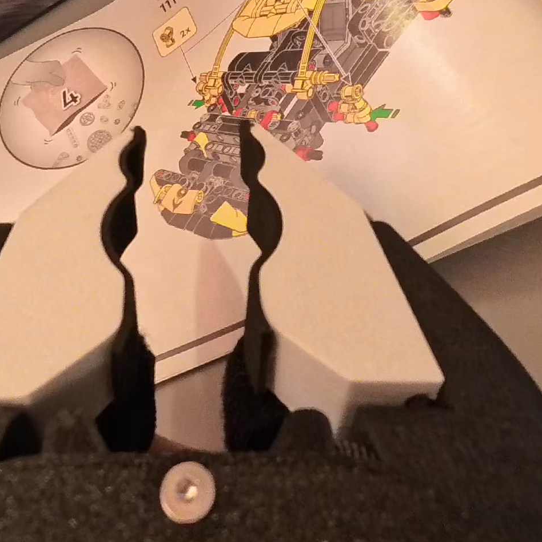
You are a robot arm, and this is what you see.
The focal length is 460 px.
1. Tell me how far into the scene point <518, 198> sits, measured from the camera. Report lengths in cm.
14.1cm.
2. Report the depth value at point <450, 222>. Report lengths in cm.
14.9cm.
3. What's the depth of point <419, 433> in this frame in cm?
6.9cm.
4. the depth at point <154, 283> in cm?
18.7cm.
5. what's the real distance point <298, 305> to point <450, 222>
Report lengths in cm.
8.7cm.
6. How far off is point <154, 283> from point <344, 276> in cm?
11.8cm.
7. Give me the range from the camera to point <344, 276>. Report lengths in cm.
8.6cm.
